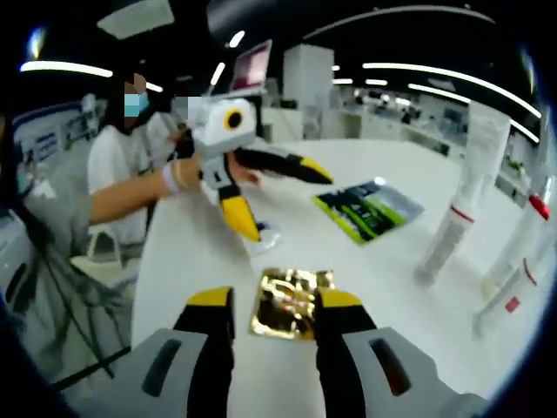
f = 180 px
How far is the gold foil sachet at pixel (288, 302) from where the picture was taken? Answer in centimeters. About 14.1 centimeters.
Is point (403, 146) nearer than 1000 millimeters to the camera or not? Yes.
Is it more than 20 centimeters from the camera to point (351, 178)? Yes.
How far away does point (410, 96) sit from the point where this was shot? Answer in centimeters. About 283.5 centimeters.
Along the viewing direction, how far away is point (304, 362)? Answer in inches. About 3.8 inches.
